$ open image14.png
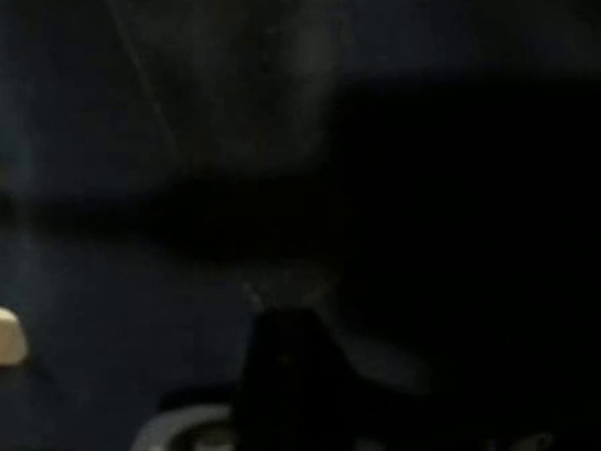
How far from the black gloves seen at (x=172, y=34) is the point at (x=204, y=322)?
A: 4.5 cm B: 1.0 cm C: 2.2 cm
A
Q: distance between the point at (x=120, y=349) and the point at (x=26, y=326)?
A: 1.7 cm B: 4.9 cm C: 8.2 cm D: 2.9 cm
A
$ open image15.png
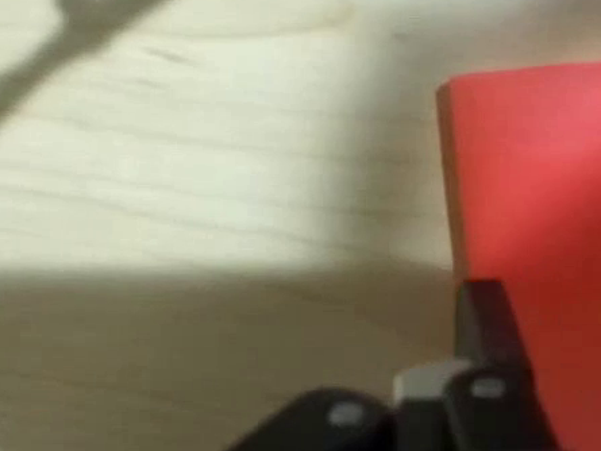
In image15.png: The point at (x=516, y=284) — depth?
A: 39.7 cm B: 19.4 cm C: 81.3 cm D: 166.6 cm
B
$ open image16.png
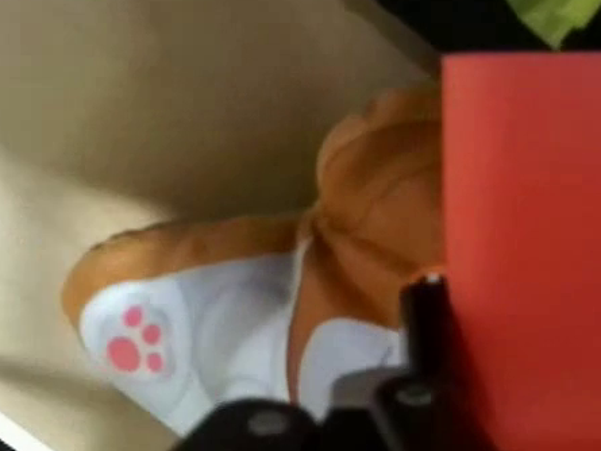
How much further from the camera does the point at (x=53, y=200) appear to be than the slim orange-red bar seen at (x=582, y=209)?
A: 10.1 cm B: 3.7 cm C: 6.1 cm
A
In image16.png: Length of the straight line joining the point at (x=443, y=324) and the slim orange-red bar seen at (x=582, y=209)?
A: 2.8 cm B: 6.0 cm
A
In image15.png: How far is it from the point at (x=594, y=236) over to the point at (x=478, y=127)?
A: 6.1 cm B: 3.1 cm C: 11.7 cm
B
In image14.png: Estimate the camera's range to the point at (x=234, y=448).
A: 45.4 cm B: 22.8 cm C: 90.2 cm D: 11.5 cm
D
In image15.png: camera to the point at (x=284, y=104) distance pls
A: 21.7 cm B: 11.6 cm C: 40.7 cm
A
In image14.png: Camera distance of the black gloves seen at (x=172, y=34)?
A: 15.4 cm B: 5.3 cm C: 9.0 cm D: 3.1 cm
A
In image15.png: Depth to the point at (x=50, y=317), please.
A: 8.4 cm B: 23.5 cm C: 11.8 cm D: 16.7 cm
B
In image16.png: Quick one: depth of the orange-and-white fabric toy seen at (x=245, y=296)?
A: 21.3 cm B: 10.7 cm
A
